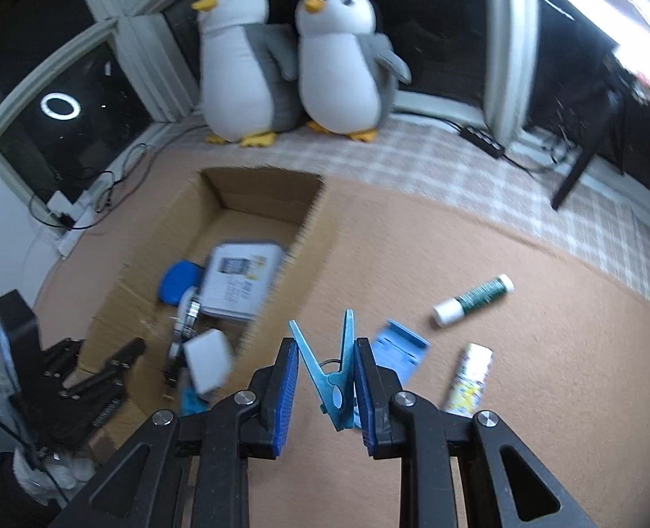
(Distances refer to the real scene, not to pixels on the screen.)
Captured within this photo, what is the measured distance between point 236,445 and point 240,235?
24.9cm

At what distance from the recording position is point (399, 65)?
238 mm

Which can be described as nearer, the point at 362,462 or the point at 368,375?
the point at 368,375

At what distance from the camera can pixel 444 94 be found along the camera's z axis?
1.069 feet

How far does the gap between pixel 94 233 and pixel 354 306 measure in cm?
52.6

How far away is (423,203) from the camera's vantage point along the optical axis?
25.9 cm

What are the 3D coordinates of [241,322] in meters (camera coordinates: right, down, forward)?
(-0.073, 0.051, 0.227)

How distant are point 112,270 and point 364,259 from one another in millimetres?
363

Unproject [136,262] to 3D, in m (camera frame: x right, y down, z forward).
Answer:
(-0.191, -0.004, 0.230)

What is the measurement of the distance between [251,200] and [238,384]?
19.3cm

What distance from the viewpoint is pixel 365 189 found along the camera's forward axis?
28.6cm

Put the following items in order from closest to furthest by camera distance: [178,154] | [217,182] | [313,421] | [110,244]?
[313,421]
[217,182]
[110,244]
[178,154]

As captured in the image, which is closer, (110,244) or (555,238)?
(555,238)

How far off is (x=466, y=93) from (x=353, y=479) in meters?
0.471

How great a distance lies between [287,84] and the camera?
0.333m

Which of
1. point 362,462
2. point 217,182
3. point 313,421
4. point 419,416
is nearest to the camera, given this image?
point 419,416

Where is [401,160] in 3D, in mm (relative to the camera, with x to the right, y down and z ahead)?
(91, -125, 304)

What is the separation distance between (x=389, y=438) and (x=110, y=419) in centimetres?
22.2

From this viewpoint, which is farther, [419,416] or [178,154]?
[178,154]

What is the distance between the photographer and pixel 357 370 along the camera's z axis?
0.314 feet

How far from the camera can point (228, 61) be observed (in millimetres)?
290

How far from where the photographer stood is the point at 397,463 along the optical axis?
0.148 metres

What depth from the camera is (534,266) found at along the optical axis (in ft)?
0.649
